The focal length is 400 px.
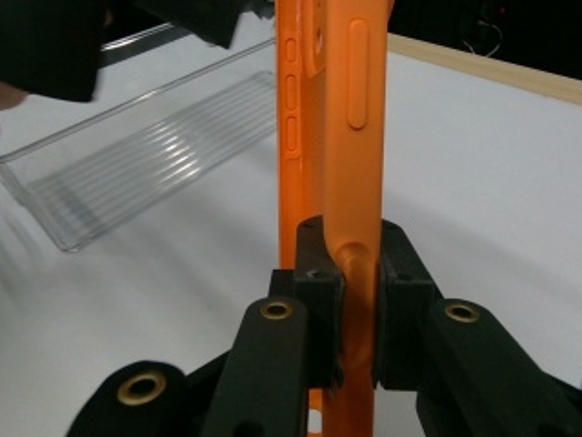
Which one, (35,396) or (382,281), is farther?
(35,396)

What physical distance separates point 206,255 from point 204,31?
0.421 feet

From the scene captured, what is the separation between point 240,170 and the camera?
299mm

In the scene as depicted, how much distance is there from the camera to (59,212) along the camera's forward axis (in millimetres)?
284

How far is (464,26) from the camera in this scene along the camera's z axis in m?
1.341

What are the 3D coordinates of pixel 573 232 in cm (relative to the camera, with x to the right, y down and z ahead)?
(16.7, 0.8, 22.6)

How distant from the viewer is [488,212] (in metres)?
0.244

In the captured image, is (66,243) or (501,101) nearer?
(66,243)

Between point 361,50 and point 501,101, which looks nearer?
point 361,50

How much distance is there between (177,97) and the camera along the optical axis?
39.2cm

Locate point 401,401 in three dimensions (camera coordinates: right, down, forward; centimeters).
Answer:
(4.8, 8.0, 17.1)

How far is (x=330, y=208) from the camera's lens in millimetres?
77

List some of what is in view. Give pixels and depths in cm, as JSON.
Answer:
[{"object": "case wall", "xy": [350, 182], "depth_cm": 7.5}]

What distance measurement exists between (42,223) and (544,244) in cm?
30.9

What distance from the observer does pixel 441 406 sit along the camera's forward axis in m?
0.066

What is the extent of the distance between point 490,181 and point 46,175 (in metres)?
0.330

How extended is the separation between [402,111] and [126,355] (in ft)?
0.904

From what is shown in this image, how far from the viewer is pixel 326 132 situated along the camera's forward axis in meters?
0.074
